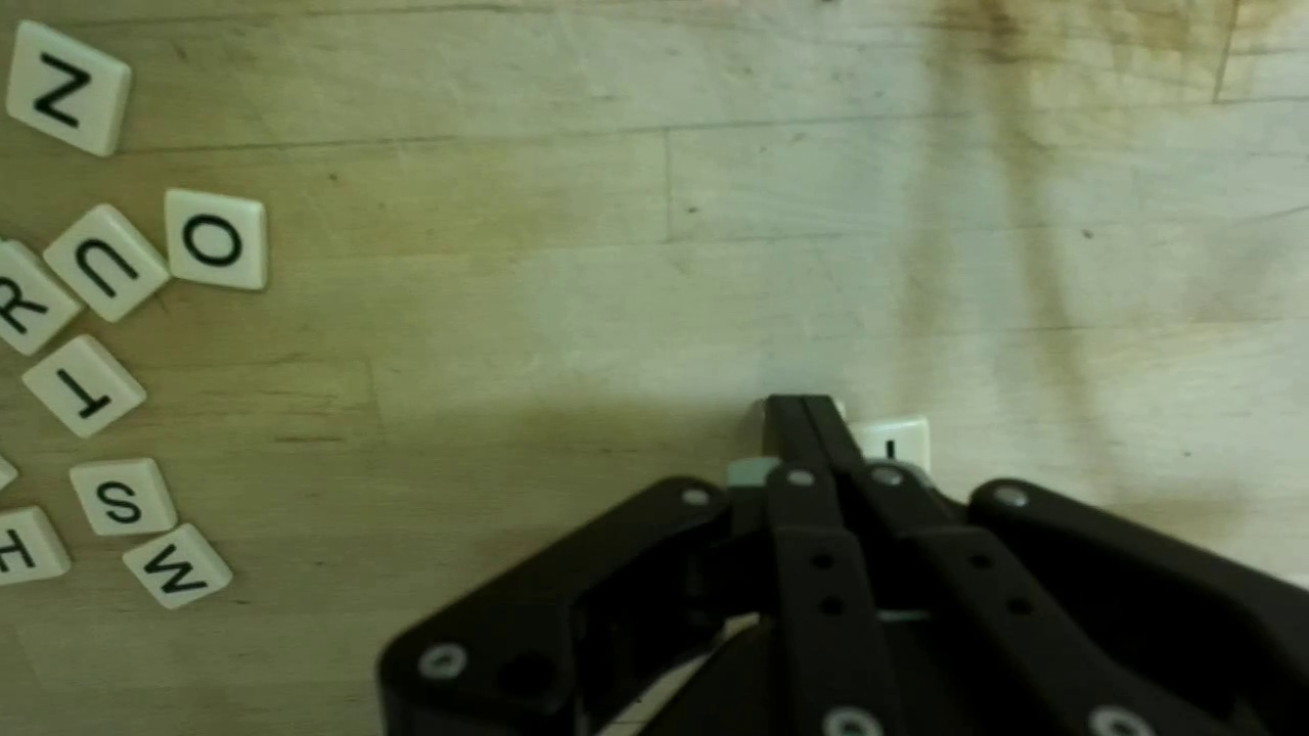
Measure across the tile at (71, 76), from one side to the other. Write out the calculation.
Physical size ~ 2.0 cm
Opposite edges: (46, 133), (86, 45)
Size in the image = sqrt((86 - 46)**2 + (133 - 45)**2) = 97 px
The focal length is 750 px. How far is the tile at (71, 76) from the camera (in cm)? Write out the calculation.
Depth = focal length * physical size / size in the image = 750 * 2.0 / 97 = 15.5 cm
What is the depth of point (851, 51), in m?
0.145
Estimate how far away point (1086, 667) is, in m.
0.076
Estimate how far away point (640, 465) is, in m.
0.180
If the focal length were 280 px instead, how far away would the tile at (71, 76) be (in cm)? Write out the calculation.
Depth = focal length * physical size / size in the image = 280 * 2.0 / 97 = 5.8 cm
